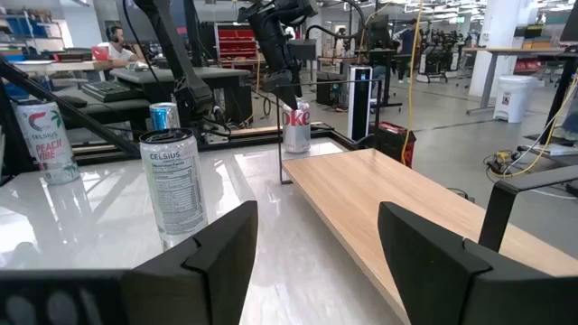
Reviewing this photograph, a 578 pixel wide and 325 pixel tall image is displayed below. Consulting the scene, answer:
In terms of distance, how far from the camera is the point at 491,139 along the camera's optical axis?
329.3cm

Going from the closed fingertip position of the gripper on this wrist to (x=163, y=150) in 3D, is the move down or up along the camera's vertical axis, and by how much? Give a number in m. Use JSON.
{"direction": "up", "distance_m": 0.033}

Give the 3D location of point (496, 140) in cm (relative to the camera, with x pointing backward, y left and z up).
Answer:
(-325.7, -228.2, 27.5)

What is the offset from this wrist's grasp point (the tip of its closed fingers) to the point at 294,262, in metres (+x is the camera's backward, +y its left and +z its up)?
(-0.245, 0.007, -0.099)

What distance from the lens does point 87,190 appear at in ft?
1.766

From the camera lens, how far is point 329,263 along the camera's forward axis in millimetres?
352

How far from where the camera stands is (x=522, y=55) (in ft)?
12.461

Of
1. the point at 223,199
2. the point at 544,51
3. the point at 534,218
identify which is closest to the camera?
the point at 223,199

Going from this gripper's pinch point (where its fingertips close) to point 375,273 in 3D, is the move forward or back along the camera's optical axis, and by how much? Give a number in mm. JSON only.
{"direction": "forward", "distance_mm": 158}

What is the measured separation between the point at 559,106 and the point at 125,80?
3864mm

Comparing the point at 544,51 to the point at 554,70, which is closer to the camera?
the point at 544,51

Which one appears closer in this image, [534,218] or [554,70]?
[534,218]

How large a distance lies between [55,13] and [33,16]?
238 mm

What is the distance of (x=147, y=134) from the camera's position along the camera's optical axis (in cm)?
31.2

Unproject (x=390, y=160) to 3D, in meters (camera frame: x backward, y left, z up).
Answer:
(-0.526, -0.176, 0.008)

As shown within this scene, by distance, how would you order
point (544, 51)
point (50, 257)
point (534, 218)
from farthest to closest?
point (544, 51), point (534, 218), point (50, 257)

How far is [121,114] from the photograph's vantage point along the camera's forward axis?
1002 millimetres

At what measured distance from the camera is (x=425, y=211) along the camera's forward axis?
1.190ft

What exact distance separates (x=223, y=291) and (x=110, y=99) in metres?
1.196

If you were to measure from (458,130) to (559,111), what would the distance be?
101.6 cm

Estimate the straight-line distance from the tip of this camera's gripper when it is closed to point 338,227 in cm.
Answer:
24.2

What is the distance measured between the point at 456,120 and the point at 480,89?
124.6 cm

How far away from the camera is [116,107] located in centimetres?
99.0

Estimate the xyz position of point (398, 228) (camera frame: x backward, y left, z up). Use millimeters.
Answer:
(-89, -32, -19)

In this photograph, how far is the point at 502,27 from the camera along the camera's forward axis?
4093 millimetres

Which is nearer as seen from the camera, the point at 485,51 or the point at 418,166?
the point at 418,166

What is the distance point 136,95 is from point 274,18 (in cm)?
75.0
